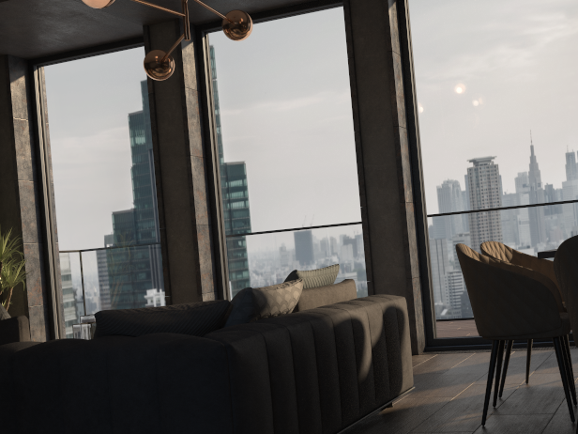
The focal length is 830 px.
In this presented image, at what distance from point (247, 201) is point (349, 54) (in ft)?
5.31

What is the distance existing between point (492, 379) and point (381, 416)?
690 mm

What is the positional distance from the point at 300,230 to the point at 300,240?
89mm

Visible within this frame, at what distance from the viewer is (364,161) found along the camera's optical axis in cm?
665

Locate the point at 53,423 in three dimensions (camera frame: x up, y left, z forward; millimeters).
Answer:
(-736, 835, 3023)

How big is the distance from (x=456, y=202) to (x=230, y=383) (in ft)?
13.7

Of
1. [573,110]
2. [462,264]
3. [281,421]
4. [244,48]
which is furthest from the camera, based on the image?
[244,48]

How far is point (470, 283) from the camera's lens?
12.3ft

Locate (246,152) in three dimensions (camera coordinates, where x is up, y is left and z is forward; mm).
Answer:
(567, 372, 7430)

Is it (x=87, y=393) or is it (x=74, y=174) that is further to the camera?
(x=74, y=174)

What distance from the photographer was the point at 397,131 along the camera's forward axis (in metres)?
6.50

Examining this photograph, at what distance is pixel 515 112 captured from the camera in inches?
252

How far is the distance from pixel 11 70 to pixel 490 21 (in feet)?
15.0

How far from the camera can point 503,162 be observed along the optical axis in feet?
21.1

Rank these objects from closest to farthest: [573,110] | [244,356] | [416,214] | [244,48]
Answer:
[244,356], [573,110], [416,214], [244,48]

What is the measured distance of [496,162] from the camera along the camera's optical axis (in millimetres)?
6449

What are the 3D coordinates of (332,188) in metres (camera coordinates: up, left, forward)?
(0.24, -0.37, 7.06)

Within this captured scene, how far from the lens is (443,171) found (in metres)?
6.64

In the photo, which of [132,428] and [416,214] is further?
[416,214]

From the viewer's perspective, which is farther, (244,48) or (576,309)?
(244,48)

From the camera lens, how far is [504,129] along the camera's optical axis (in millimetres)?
6428

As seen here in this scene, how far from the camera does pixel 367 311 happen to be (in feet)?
12.9

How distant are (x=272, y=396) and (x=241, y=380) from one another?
0.25m
